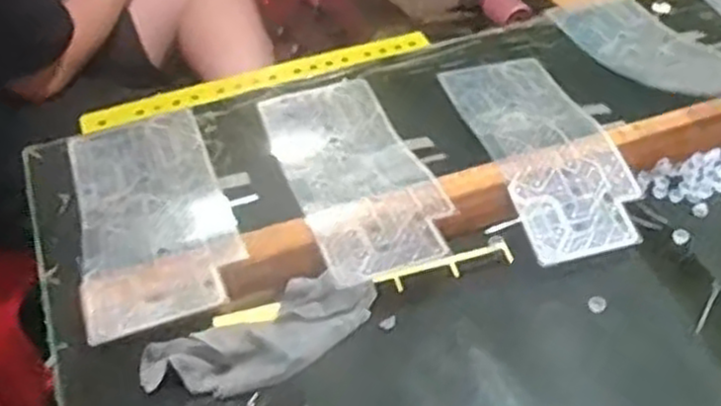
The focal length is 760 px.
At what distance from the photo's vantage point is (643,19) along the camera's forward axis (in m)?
0.874

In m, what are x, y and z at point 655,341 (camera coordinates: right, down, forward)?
(0.233, 0.110, 0.576)

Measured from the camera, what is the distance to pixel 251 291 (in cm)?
61.2

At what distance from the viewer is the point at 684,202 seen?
66.9 cm

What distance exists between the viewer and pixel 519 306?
0.604 meters

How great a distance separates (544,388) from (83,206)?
1.403ft

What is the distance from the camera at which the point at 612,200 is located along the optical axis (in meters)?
0.642

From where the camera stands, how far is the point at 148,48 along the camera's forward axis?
4.095ft

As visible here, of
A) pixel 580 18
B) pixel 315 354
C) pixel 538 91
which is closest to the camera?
pixel 315 354

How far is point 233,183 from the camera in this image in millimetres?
724

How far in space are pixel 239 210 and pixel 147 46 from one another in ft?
2.122

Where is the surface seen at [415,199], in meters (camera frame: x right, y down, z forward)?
(0.048, -0.003, 0.644)

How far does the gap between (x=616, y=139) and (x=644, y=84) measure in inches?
4.59

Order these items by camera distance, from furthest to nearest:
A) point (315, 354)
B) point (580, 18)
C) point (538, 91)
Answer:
point (580, 18)
point (538, 91)
point (315, 354)

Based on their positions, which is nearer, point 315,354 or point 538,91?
point 315,354

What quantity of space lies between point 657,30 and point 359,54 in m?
0.350

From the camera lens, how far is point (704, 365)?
55.7 cm

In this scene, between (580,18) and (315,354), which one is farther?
(580,18)

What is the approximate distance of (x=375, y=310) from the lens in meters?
0.624

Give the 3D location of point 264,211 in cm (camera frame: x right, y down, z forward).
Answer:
(-8.1, 0.8, 68.4)

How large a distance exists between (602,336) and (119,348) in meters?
0.373

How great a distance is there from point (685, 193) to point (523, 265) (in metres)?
0.188
